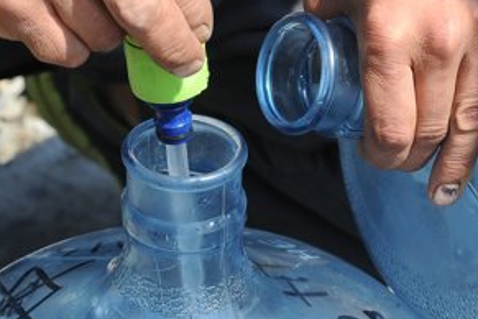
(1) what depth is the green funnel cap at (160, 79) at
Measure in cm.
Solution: 102.8 cm
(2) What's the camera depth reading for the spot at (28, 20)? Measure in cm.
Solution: 104.0 cm
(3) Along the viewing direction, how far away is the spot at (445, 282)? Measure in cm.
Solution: 122.4 cm
